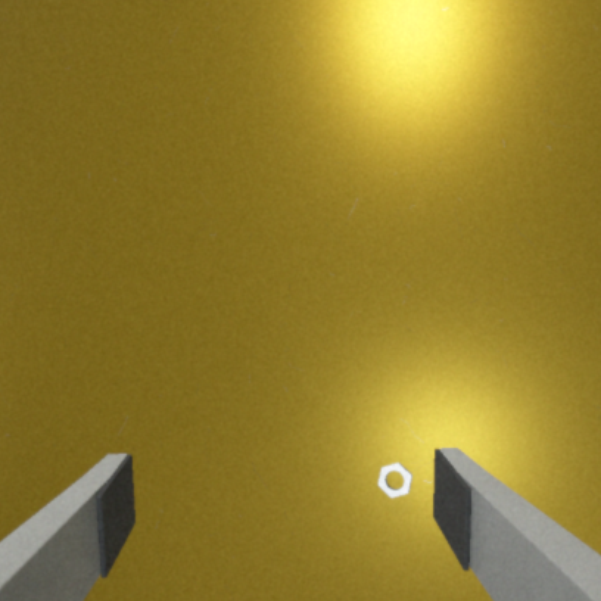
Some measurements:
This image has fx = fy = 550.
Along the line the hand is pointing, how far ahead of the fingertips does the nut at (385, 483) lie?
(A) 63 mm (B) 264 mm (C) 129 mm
C
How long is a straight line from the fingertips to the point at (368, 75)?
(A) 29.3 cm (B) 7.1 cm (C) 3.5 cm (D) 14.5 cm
A
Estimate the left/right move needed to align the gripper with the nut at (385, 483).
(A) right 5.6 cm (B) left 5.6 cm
A
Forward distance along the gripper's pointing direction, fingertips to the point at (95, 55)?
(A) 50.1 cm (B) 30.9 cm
B
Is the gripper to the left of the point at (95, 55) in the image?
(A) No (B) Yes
A
